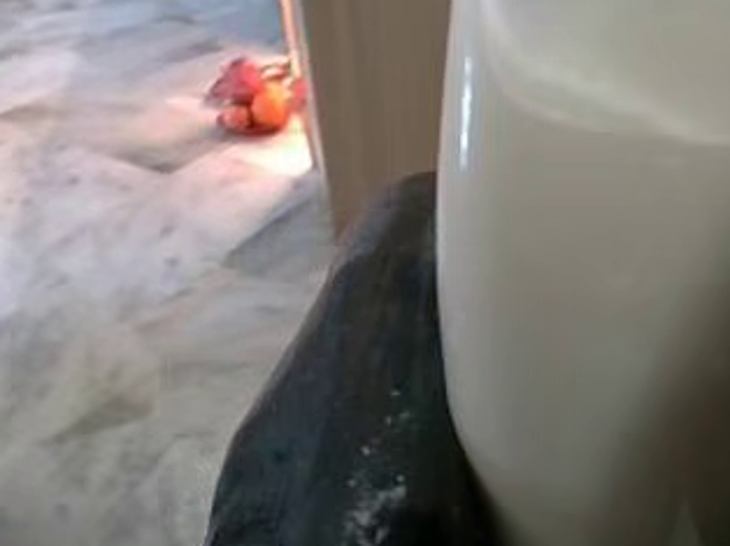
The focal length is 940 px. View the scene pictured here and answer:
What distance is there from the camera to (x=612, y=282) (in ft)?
0.19

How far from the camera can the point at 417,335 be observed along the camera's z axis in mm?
59

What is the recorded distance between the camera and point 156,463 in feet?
3.88

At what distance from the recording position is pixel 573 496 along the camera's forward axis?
0.06 metres

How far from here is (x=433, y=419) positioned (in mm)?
57
